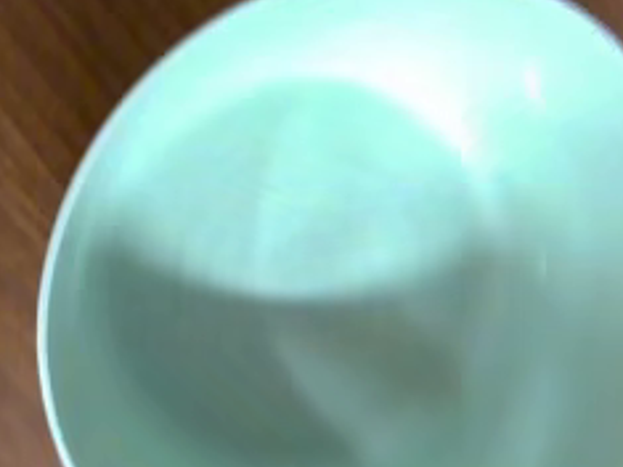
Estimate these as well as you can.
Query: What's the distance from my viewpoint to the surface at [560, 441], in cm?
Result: approximately 18.2 centimetres
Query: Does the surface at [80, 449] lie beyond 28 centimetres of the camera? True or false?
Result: false
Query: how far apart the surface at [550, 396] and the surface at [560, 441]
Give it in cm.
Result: approximately 1.1 centimetres
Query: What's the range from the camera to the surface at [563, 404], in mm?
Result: approximately 185 millimetres
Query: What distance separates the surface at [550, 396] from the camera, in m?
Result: approximately 0.189 metres
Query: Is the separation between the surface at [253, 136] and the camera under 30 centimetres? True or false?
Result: true
